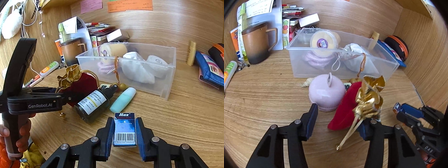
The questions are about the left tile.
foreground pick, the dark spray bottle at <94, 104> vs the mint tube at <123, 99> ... The dark spray bottle
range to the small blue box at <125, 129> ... 4.4 inches
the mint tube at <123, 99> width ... 0.9 inches
